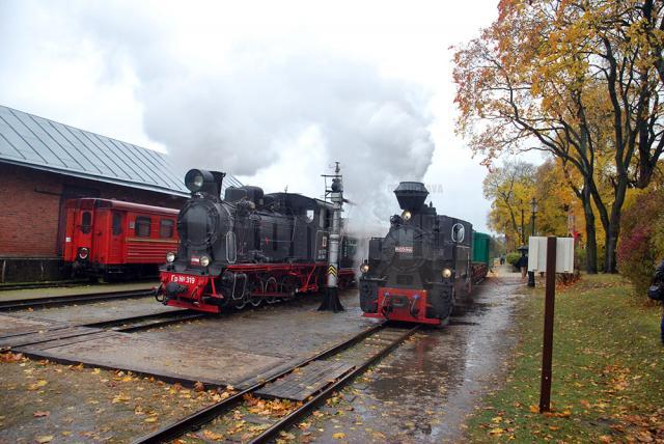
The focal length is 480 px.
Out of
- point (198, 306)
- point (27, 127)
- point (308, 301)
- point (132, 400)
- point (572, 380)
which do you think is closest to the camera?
point (132, 400)

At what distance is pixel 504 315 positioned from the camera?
13875 millimetres

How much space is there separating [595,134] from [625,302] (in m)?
14.3

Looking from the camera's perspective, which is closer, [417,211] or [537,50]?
[417,211]

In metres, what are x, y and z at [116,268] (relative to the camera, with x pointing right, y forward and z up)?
(-7.73, 17.28, -1.66)

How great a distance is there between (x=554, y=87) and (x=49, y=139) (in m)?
19.7

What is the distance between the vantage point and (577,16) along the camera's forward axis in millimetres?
15117

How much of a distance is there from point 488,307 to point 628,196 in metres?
9.01

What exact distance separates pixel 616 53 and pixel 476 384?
16360 millimetres

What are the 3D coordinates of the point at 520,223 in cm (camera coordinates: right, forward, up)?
(1892, 4834, -16)

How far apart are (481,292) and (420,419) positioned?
17.0m

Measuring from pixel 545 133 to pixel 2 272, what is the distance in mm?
21106

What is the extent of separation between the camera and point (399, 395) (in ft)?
20.1

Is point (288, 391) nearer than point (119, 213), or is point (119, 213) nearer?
point (288, 391)

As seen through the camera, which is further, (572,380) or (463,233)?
(463,233)

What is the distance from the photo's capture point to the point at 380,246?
1188cm

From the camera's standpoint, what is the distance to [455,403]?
5.92 m

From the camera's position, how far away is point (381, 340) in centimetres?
956

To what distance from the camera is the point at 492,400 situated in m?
5.97

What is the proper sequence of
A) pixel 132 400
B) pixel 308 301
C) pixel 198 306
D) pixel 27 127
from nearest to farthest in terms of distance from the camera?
pixel 132 400, pixel 198 306, pixel 308 301, pixel 27 127

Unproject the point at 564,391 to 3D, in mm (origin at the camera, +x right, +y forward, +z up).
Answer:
(3072, 6344, -2237)

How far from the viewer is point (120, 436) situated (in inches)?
177

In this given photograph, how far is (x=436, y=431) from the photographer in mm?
4984
